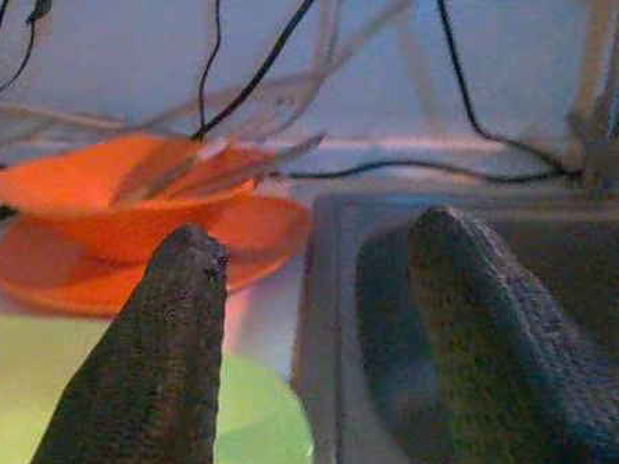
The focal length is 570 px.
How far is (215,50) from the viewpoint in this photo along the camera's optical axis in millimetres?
523

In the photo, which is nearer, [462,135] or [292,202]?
[292,202]

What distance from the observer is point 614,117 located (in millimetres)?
503

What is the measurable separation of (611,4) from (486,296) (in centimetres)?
54.2

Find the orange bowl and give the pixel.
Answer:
[96,204]

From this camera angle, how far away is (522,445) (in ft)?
0.207

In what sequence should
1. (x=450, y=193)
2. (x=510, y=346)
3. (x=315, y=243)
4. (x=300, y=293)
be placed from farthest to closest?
(x=450, y=193)
(x=315, y=243)
(x=300, y=293)
(x=510, y=346)

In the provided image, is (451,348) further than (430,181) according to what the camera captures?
No

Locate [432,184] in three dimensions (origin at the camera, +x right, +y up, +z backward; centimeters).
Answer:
(11.9, 4.7, -55.4)

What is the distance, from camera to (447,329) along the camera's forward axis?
0.085m

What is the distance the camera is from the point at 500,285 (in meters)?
0.076

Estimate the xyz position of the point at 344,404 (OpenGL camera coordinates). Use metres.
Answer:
(0.016, -0.082, -0.270)

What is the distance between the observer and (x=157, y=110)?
548 millimetres

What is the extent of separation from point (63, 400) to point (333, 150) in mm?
519

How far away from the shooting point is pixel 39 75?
548mm

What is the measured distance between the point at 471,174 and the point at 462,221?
490 millimetres

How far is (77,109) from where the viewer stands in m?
0.556

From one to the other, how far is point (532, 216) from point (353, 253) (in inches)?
6.94
